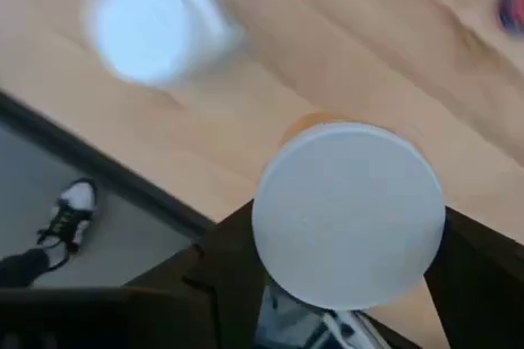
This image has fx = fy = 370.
Looking at this photo, what's the depth of the white cap at (348,219)? Tell me briefly.
=> The z-distance from the camera to the white cap at (348,219) is 8.2 centimeters.
I'm wondering whether the white cap at (348,219) is less wide than 2 centimeters. Write 1 for yes and 0 for no.
=> 0
